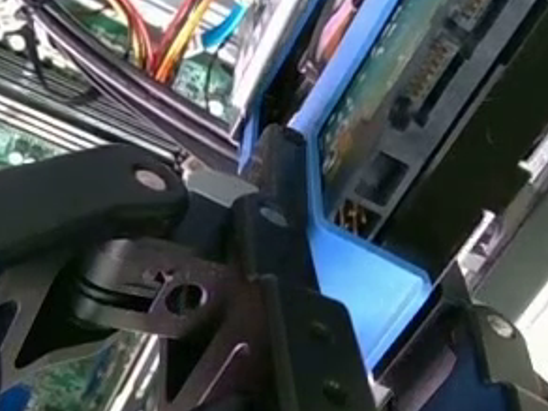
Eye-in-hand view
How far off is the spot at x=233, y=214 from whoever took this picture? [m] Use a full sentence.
The distance between the lens and the spot at x=233, y=214 is 0.118 meters.
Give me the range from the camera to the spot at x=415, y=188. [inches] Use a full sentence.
The z-distance from the camera to the spot at x=415, y=188 is 5.5 inches.
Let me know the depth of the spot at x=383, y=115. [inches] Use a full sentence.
The distance from the camera to the spot at x=383, y=115 is 5.4 inches.
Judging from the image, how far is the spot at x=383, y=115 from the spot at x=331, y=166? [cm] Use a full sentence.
The straight-line distance between the spot at x=383, y=115 and the spot at x=331, y=166 is 1.8 centimeters.
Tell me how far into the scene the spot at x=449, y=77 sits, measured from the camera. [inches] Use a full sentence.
The spot at x=449, y=77 has a depth from the camera of 5.2 inches.
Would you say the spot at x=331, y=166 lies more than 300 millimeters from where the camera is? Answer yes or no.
No.
